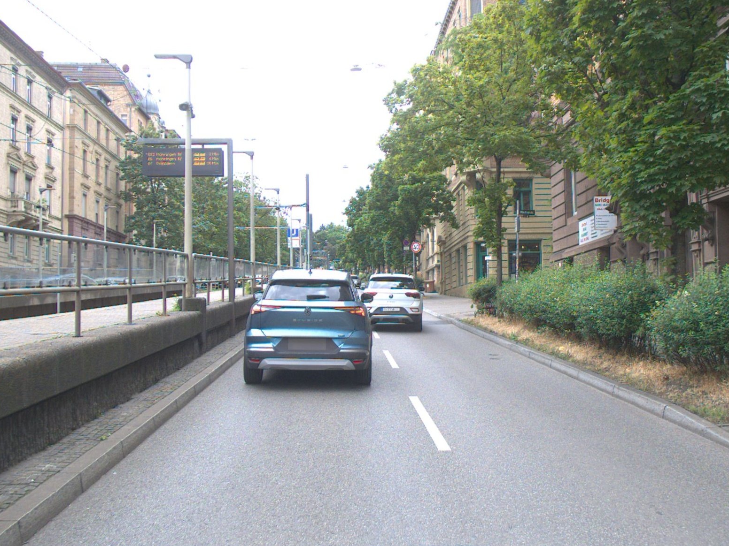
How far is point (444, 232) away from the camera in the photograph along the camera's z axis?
54460mm

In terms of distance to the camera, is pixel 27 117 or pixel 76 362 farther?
pixel 27 117

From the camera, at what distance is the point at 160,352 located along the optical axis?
969cm

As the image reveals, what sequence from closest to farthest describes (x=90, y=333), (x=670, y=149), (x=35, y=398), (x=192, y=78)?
(x=35, y=398) → (x=90, y=333) → (x=670, y=149) → (x=192, y=78)

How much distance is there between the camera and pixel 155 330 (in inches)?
361

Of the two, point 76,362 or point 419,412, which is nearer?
point 76,362

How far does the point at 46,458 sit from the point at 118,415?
1.73m

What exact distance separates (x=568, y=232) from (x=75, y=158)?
159ft

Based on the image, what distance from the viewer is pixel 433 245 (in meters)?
61.6

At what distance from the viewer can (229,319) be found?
50.2ft

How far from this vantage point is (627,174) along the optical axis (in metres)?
10.0

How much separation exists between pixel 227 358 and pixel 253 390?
2656 millimetres

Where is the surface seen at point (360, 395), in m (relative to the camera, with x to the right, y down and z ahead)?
(-0.06, 1.50, 9.75)

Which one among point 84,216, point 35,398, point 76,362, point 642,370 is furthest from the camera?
point 84,216

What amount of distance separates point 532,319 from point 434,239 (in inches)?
1777

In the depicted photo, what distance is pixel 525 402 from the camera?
9.30 metres

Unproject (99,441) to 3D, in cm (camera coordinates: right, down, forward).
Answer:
(-216, 131, 632)

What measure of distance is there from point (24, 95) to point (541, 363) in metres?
49.4

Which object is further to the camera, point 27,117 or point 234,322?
point 27,117

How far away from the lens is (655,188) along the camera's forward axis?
1012 cm

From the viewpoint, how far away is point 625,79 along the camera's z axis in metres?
10.4

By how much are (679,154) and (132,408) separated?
693cm

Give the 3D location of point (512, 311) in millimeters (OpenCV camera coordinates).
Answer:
(3789, 945, 19246)
